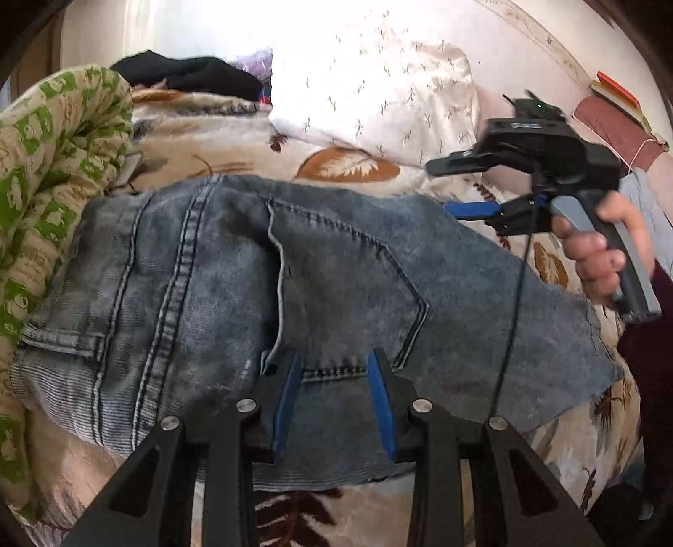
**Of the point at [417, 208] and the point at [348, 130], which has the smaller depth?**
The point at [417, 208].

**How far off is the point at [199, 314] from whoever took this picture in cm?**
Approximately 10.9 centimetres.

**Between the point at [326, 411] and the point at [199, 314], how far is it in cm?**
Approximately 8.1 centimetres.

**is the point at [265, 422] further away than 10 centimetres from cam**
No.

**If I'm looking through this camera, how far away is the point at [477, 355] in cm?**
Approximately 18.0 centimetres.

